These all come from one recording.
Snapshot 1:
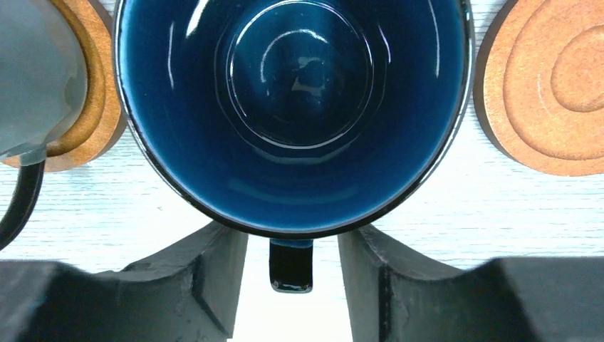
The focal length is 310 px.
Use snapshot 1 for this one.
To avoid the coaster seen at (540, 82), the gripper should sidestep left.
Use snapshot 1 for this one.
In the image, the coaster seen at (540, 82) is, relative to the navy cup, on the right.
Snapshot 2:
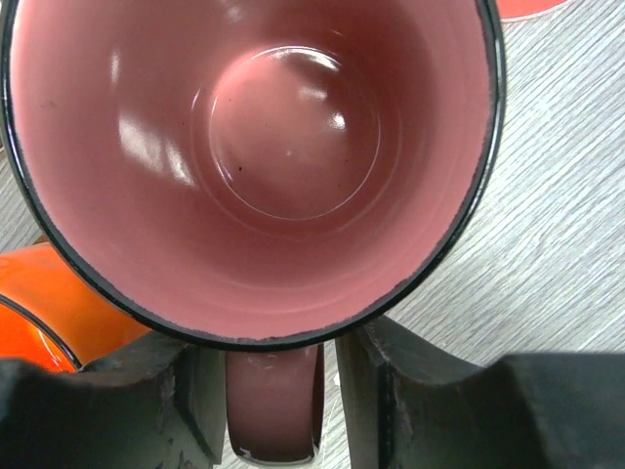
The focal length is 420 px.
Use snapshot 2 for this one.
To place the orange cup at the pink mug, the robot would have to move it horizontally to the right in the image.
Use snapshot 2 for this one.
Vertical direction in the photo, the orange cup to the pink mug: up.
